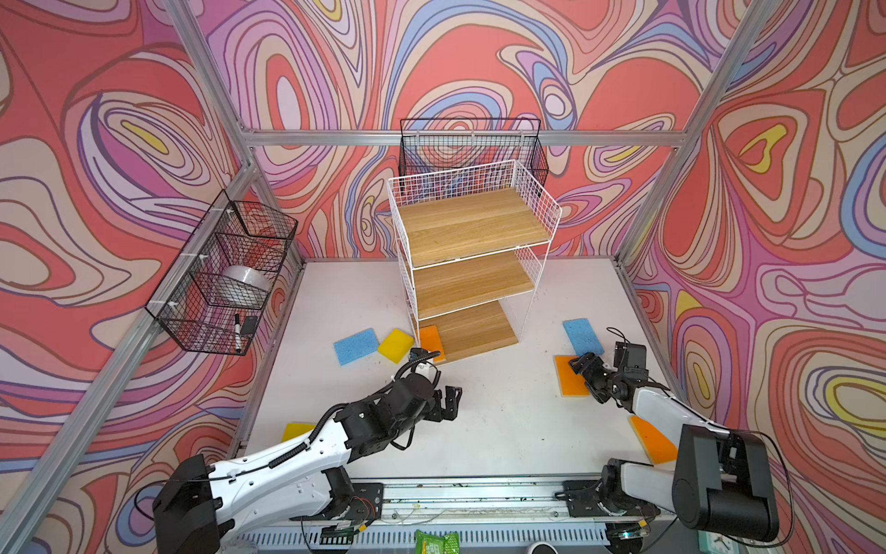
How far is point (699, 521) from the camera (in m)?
0.416
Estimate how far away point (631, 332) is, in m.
1.053
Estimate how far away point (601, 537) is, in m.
0.710
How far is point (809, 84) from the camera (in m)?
0.631
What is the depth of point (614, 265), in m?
1.261
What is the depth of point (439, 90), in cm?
86.3
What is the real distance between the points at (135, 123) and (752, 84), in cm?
126.6
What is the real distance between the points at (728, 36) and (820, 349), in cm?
71.0
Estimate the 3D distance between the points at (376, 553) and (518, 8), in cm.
120.3
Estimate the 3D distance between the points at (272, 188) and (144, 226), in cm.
45.4
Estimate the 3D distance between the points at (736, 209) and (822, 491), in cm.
58.1
